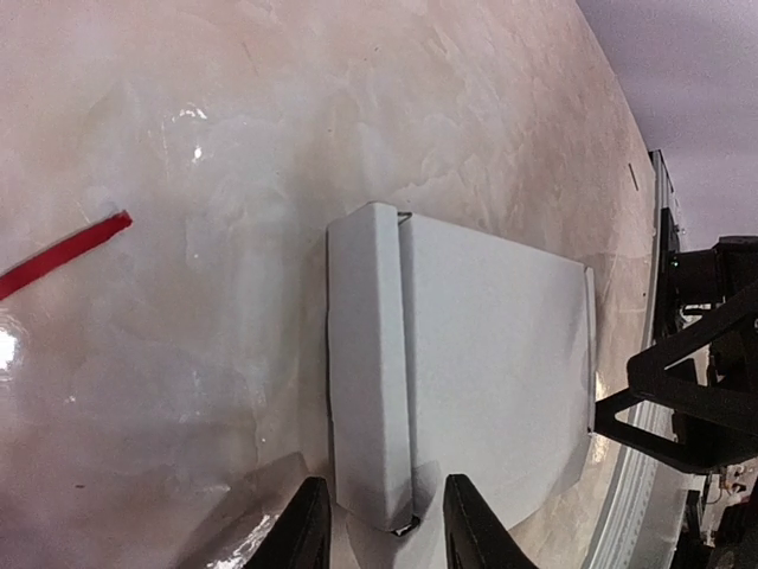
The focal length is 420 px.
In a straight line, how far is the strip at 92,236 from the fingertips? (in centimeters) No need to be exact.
9 centimeters.
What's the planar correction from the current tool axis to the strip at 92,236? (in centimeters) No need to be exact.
6 centimeters left and 6 centimeters up.
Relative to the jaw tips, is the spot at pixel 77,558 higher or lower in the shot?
Lower.
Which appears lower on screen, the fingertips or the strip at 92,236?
The fingertips.
